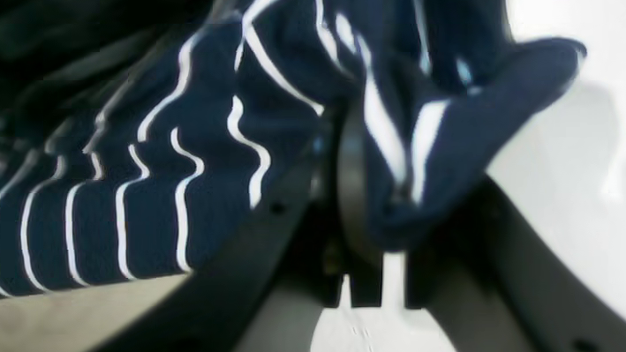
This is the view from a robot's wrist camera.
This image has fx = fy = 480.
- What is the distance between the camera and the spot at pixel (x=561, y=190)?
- 18.5 centimeters.
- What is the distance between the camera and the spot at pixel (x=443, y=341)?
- Around 22.5 centimeters.
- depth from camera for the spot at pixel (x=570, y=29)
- Maybe 17.4 centimeters.
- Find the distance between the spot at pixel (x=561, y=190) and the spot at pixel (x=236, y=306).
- About 16.4 centimeters, straight-line.
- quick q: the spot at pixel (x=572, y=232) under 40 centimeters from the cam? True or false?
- True.
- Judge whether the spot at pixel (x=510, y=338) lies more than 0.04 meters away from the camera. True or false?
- True.
